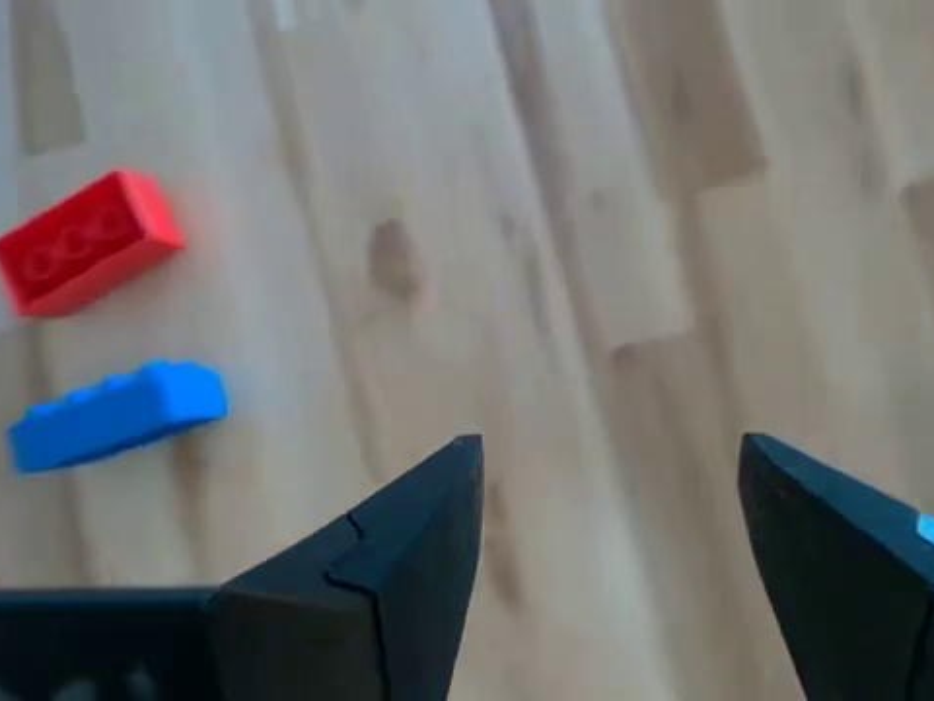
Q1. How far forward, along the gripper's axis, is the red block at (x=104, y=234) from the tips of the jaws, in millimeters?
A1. 146

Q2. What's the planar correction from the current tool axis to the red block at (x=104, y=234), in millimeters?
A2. left by 187, then up by 14

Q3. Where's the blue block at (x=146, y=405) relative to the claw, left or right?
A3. left

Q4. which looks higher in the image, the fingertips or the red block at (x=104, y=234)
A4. the red block at (x=104, y=234)

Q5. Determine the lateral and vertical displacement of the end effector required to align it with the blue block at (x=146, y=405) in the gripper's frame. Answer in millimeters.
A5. left by 159, then down by 41

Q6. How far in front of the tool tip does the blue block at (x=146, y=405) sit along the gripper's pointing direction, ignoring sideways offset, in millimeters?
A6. 108

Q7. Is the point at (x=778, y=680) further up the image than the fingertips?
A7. no

